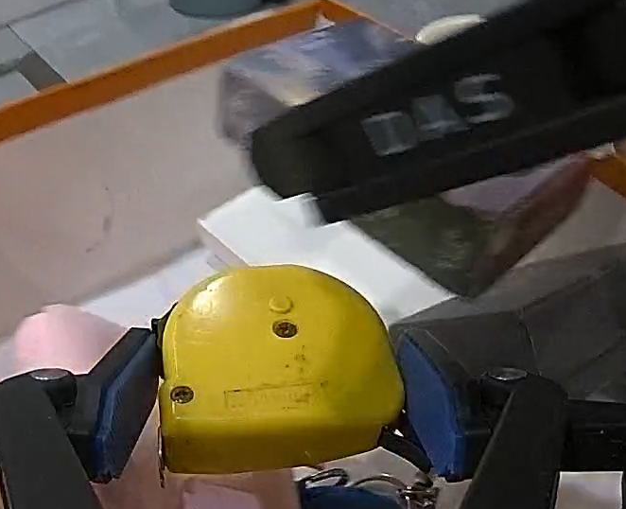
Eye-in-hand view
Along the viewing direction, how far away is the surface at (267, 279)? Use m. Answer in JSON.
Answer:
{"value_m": 0.142}
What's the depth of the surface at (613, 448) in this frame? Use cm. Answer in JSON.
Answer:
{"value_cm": 9.2}
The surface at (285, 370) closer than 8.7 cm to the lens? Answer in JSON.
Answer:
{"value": false}
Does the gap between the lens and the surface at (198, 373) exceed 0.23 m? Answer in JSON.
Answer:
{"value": false}
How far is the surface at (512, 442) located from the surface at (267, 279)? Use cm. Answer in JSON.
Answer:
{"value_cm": 6.7}
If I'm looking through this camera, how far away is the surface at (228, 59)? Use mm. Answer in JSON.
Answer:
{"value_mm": 305}
